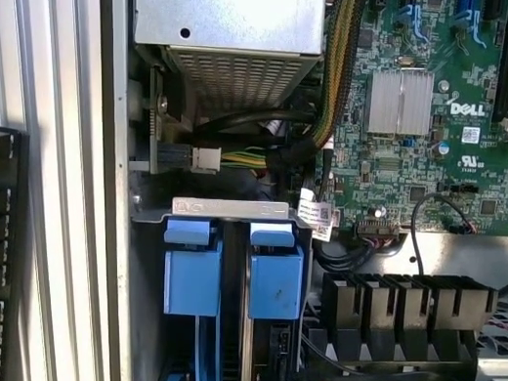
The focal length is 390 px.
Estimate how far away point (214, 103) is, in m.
0.210
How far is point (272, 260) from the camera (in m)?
0.149
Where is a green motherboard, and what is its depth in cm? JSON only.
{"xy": [495, 172], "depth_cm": 28.5}
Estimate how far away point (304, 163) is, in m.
0.231
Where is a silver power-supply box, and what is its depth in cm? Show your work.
Location: (244, 50)
Endpoints: (168, 55), (319, 55)
Size in the image = 319 - 168 = 151 px
Actual size ≈ 5.2 cm
Distance from the camera = focal length · actual size / size in the image = 390 · 5.2 / 151 = 13.4 cm
